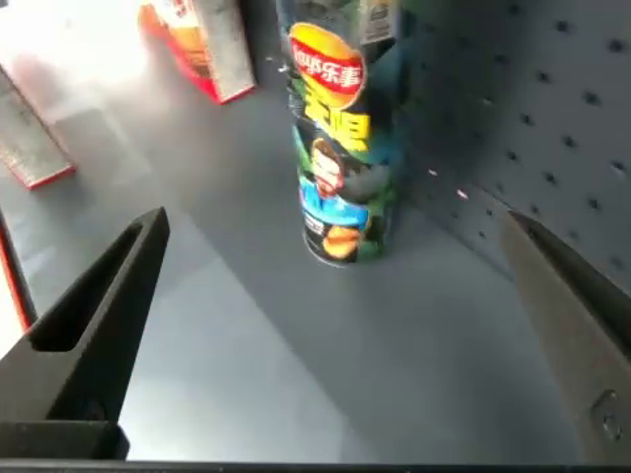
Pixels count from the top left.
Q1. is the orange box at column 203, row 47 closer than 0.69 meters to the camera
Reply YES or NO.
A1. YES

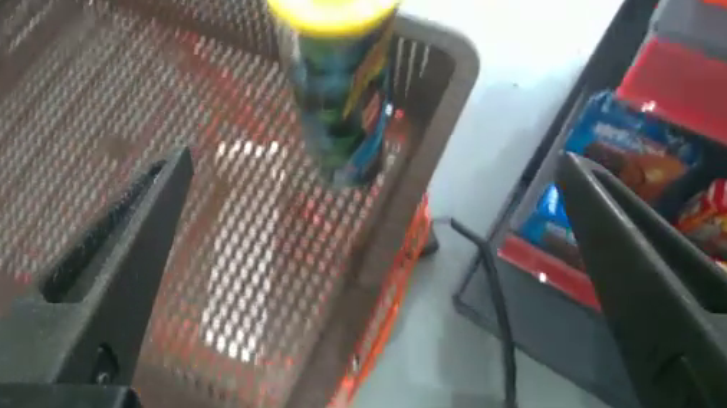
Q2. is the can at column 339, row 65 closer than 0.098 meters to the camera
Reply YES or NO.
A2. NO

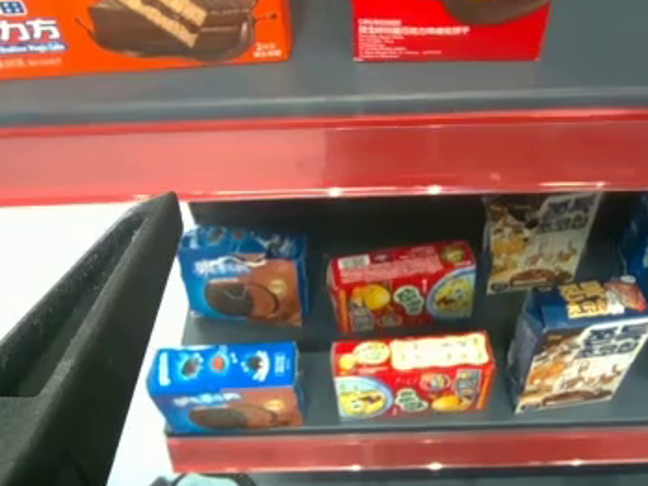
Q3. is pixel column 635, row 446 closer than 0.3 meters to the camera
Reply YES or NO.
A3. NO

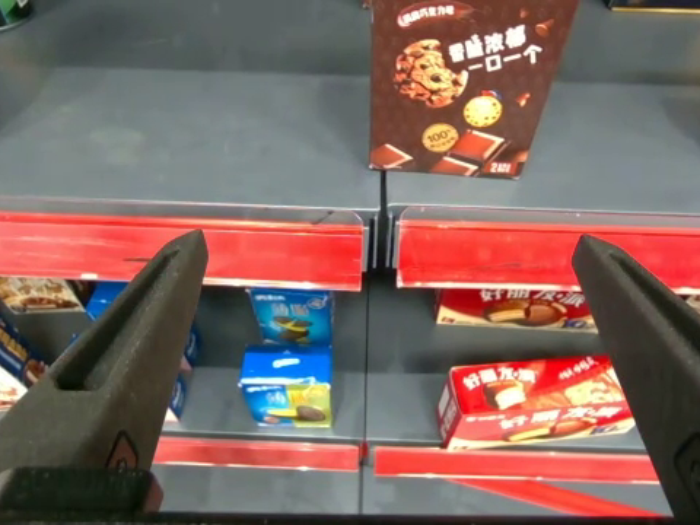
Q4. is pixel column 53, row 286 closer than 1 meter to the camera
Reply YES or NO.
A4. YES

